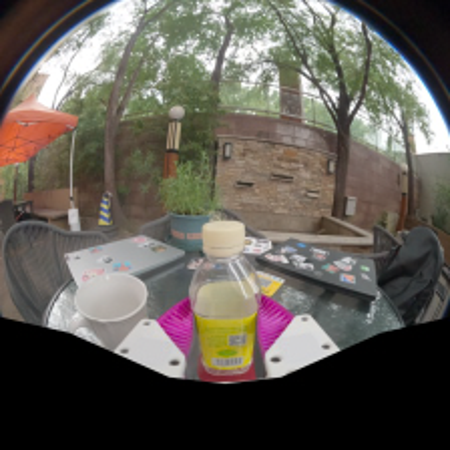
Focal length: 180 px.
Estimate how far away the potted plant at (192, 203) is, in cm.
55.4
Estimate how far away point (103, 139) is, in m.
2.358
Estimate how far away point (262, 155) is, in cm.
313.8
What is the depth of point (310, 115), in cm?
293.3
